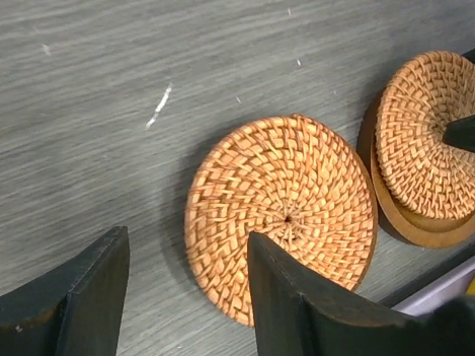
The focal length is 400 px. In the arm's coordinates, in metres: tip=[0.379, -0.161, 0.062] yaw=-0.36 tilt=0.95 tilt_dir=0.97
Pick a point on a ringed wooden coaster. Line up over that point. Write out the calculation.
Ringed wooden coaster: pixel (284, 179)
Going straight down, the gripper lands at: (157, 229)
Gap right in the image ≈ 0.058 m
Gap up in the image ≈ 0.025 m
Image right, in the arm's axes = (cos(yaw), sin(yaw)) = (cos(-0.36), sin(-0.36)) = (0.936, -0.352)
Image up, in the arm's axes = (-sin(yaw), cos(yaw)) = (0.352, 0.936)
Move = gap right · image right + gap up · image up = 0.058 · (0.936, -0.352) + 0.025 · (0.352, 0.936) = (0.063, 0.003) m
New position = tip + move = (0.379, -0.161) + (0.063, 0.003) = (0.442, -0.158) m
Length of the move = √(0.063² + 0.003²) = 0.063 m
Already lined up (within 0.02 m)? 0.063 ≥ 0.02, so no
